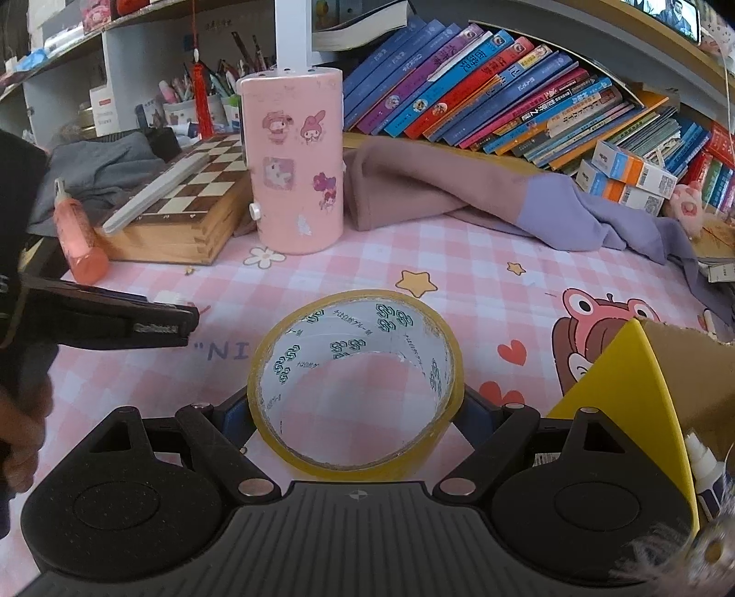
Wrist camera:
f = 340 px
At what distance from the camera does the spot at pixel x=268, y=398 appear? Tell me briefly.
Close to 11.5 centimeters.
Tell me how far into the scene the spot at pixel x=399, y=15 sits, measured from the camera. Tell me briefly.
Somewhere near 29.2 centimeters.
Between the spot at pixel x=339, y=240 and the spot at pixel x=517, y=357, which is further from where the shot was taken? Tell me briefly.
I think the spot at pixel x=339, y=240.
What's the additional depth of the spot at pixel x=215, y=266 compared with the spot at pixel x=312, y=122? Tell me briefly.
Looks like 6.5 centimeters.
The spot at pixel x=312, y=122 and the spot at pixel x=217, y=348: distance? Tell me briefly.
They're about 17.6 centimeters apart.
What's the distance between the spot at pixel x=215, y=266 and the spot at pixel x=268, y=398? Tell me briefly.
Around 20.9 centimeters, point to point.
